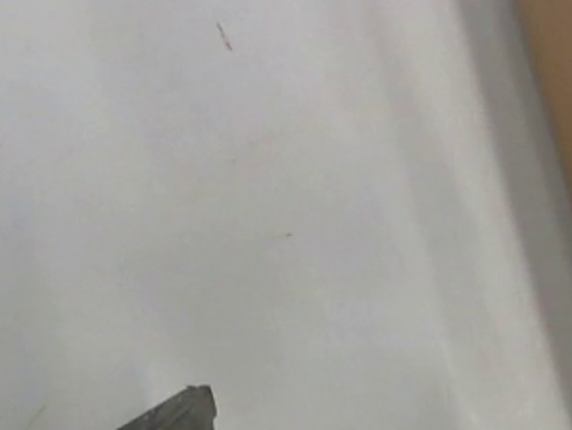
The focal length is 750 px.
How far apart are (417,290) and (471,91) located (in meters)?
0.066

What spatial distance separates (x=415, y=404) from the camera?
0.198 meters

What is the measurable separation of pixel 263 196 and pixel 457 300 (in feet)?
0.207

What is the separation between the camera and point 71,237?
220 millimetres

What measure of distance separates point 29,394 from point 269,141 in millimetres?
95

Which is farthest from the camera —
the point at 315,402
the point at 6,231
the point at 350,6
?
the point at 350,6

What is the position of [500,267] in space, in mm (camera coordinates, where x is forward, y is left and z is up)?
(210, -61, -15)

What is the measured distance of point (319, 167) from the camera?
224mm

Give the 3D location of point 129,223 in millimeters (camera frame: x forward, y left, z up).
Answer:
(221, 43, -3)

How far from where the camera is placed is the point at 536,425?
193mm

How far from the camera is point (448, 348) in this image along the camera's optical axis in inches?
7.97

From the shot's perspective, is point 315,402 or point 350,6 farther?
point 350,6

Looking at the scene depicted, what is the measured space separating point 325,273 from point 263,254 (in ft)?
0.059

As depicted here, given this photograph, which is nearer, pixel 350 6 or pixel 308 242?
pixel 308 242

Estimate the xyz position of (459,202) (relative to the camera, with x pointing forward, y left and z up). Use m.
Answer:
(0.218, -0.051, 0.003)

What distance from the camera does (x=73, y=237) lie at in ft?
0.721

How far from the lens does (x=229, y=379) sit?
0.204 metres

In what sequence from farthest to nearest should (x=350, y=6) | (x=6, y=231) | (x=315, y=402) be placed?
(x=350, y=6)
(x=6, y=231)
(x=315, y=402)

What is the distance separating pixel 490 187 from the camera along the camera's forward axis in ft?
0.718

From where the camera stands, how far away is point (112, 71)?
23.8 cm

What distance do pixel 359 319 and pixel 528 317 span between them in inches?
1.89

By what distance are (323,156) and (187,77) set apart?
47mm
